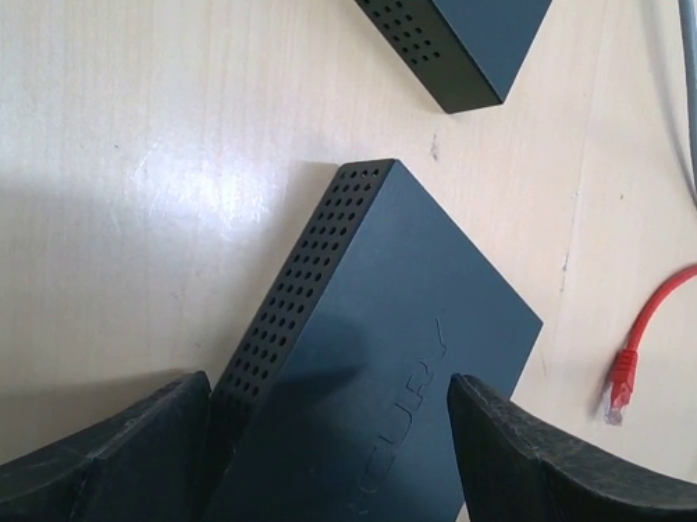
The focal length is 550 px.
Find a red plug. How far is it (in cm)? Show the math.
Location: (622, 373)
Opposite edges: (614, 425), (626, 348)
Apparent size = sqrt((626 - 614)**2 + (425 - 348)**2) = 78 px
Actual size ~ 4.3 cm
Depth = focal length * actual size / apparent size = 550 * 4.3 / 78 = 30.3 cm
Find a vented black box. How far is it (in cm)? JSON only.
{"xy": [465, 35], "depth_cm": 16.0}
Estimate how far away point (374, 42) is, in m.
0.17
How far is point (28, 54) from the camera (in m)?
0.12
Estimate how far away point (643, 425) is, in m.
0.34
